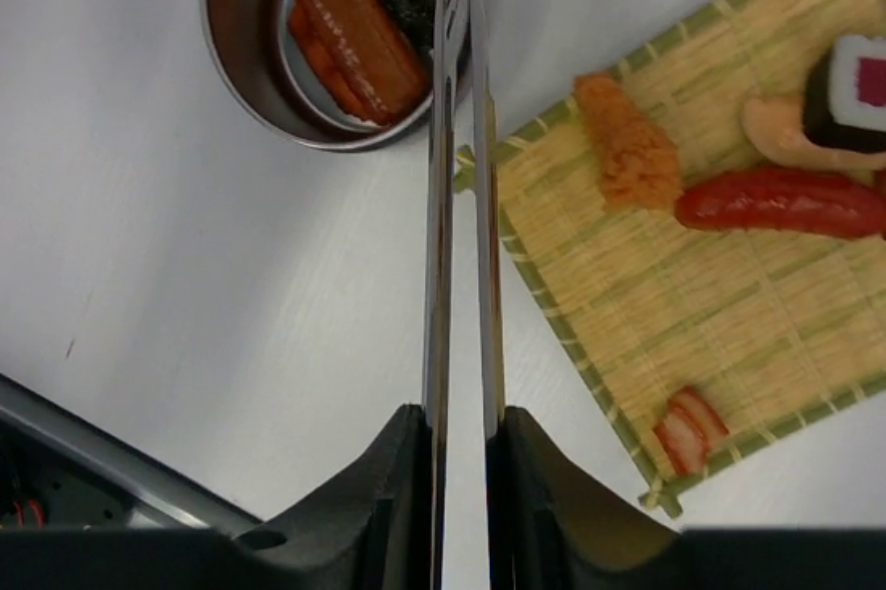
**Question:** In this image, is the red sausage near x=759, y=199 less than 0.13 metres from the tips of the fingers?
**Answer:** Nope.

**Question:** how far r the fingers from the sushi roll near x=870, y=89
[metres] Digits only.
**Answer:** 0.241

